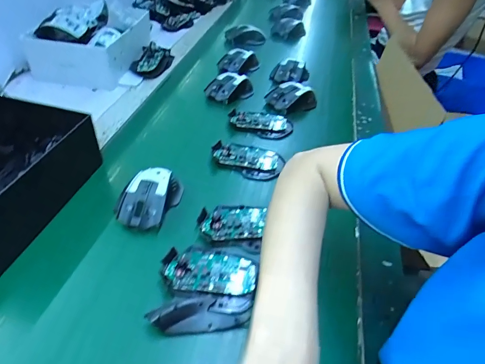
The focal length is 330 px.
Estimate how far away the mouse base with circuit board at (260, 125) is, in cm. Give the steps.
Opposite edges: (229, 120), (293, 130)
Physical span ≈ 11.8 cm
Span in pixels = √((293 - 229)² + (130 - 120)²) = 65 px
Distance = focal length × physical span / span in pixels = 330 × 11.8 / 65 = 59.9 cm
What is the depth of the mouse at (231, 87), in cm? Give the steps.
Opposite edges: (205, 94), (250, 81)
Physical span ≈ 9.5 cm
Span in pixels = √((250 - 205)² + (94 - 81)²) = 47 px
Distance = focal length × physical span / span in pixels = 330 × 9.5 / 47 = 66.7 cm
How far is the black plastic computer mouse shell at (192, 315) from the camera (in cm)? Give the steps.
Opposite edges: (144, 317), (252, 306)
Physical span ≈ 11.1 cm
Span in pixels = √((252 - 144)² + (317 - 306)²) = 109 px
Distance = focal length × physical span / span in pixels = 330 × 11.1 / 109 = 33.6 cm
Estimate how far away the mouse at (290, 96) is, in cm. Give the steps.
Opposite edges: (265, 101), (314, 93)
Physical span ≈ 9.8 cm
Span in pixels = √((314 - 265)² + (101 - 93)²) = 50 px
Distance = focal length × physical span / span in pixels = 330 × 9.8 / 50 = 64.7 cm
